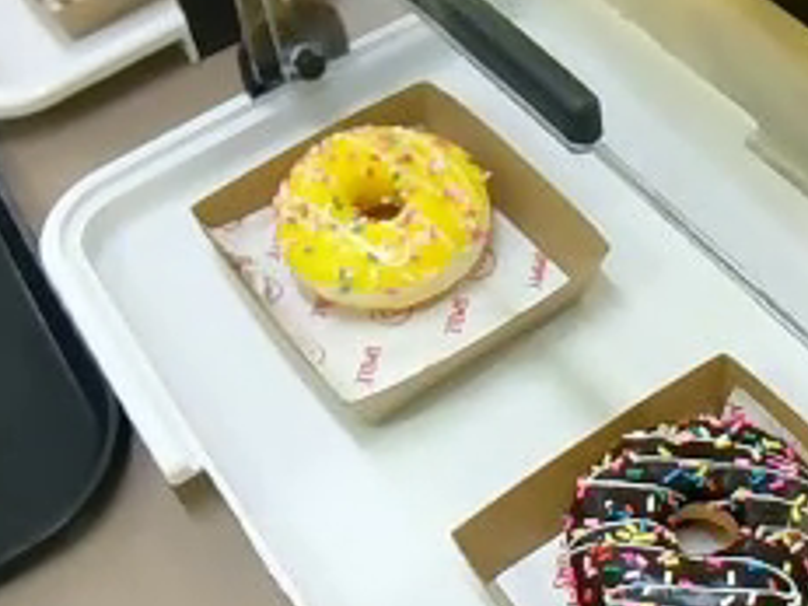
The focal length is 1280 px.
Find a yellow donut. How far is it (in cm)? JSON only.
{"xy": [383, 208], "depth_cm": 58.2}
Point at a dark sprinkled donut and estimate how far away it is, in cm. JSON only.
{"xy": [718, 471], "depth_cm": 45.7}
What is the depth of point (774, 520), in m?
0.44
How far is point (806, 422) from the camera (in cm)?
49.0
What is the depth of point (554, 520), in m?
0.48
